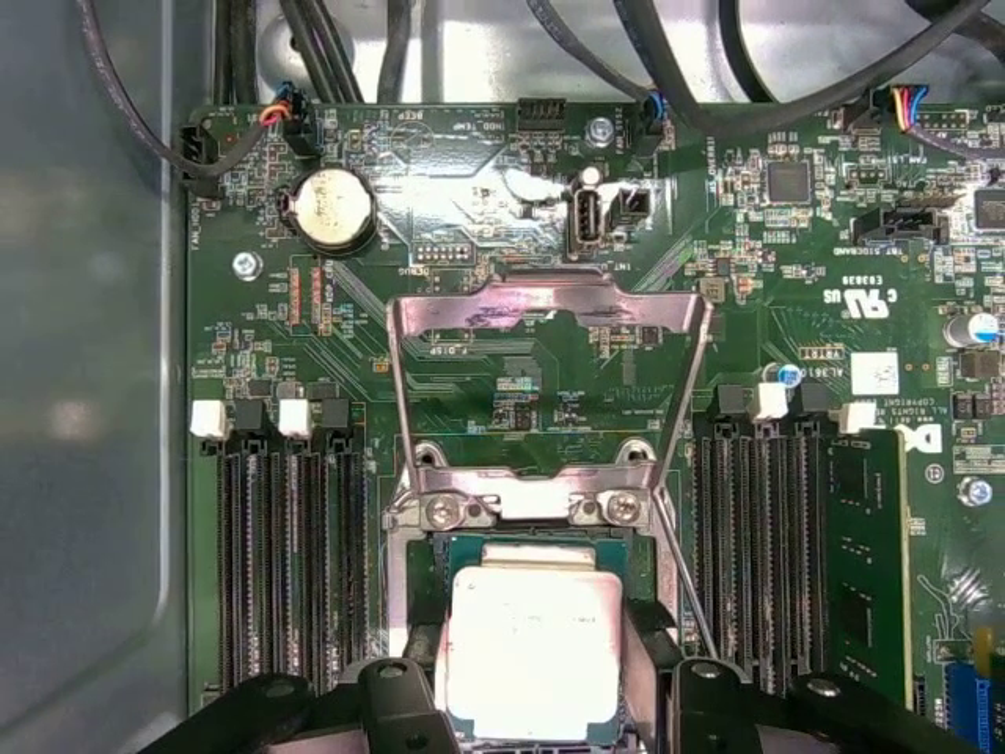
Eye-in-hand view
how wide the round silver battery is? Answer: 2.4 cm
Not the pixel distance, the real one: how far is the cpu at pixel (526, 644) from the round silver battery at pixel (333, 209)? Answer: 12.0 cm
